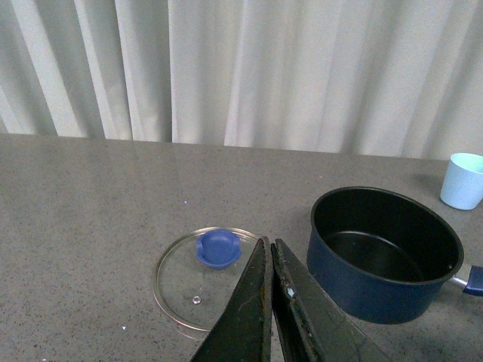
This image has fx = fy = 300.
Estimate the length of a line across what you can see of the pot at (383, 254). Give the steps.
Actual size ≈ 16.7 cm
Opposite edges: (395, 193), (395, 323)
Apparent size = 323 − 193 = 130 px
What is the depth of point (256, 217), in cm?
50.4
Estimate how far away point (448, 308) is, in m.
0.366
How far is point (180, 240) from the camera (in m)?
0.441
